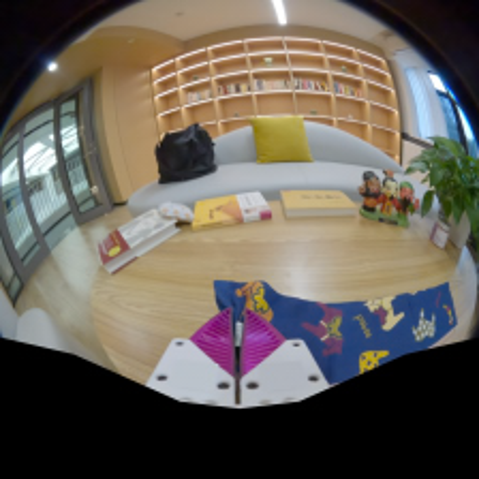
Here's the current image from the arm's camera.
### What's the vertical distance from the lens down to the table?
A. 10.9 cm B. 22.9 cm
B.

